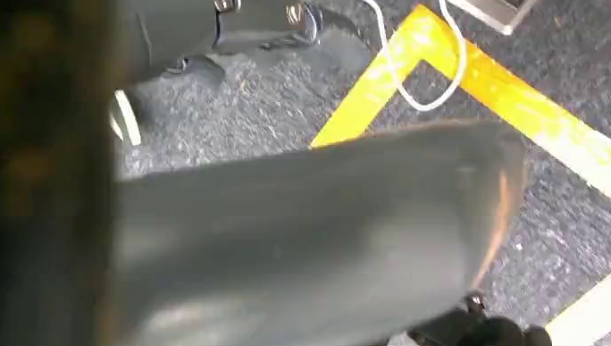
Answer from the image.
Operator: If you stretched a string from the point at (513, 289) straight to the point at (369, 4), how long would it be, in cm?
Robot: 37.4 centimeters
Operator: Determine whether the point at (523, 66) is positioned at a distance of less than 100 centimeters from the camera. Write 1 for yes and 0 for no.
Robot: 1
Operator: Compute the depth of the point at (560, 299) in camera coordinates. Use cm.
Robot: 43.2 centimeters or so.
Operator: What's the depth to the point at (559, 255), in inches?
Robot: It's about 17.0 inches away.
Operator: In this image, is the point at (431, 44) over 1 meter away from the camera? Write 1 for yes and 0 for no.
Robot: 0
